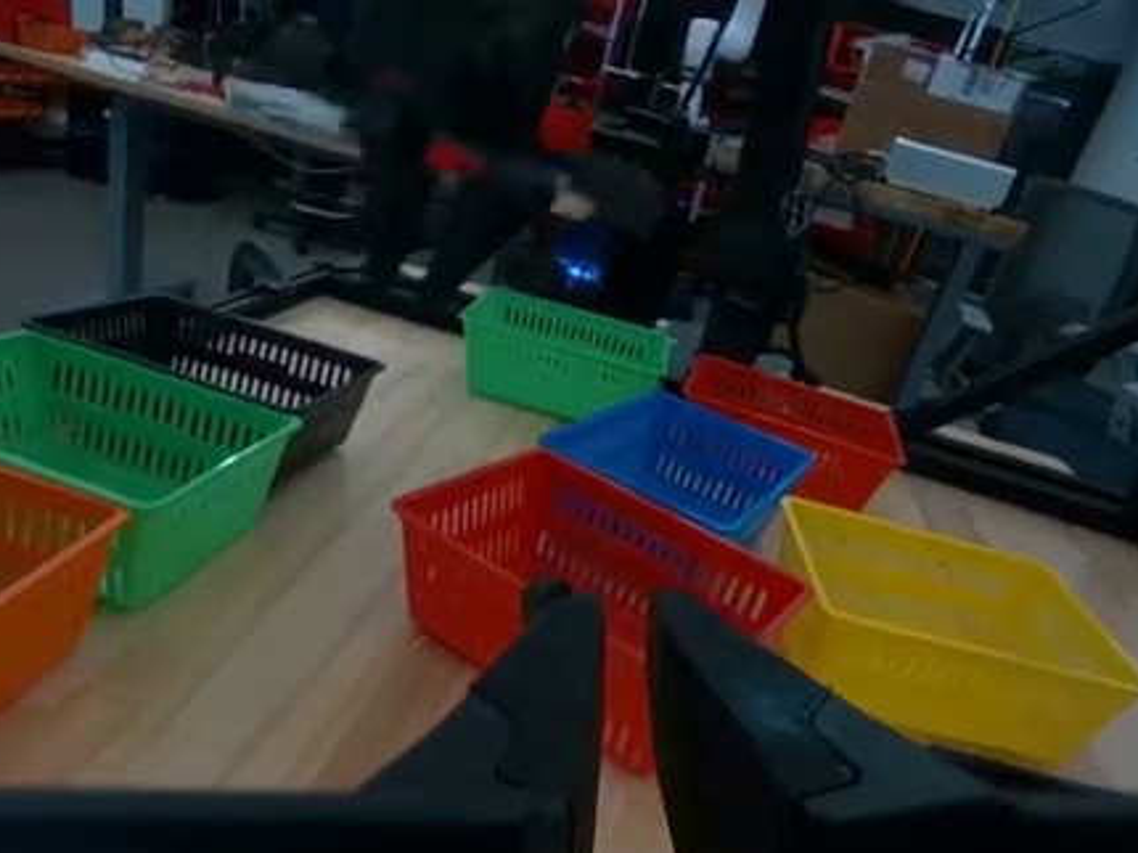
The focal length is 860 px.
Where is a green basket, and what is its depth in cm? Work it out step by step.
Location: (565, 361)
Edge pixels: (466, 335), (658, 387)
Size in the image = √((658 - 466)² + (387 - 335)²) = 199 px
Actual size ≈ 15.0 cm
Distance = focal length × actual size / size in the image = 860 × 15.0 / 199 = 64.8 cm
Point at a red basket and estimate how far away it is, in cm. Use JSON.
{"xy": [530, 517], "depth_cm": 44.2}
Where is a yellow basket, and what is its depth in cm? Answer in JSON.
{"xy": [964, 600], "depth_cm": 47.0}
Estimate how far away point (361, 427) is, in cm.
56.1
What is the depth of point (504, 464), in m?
0.413
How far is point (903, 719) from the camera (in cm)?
39.8
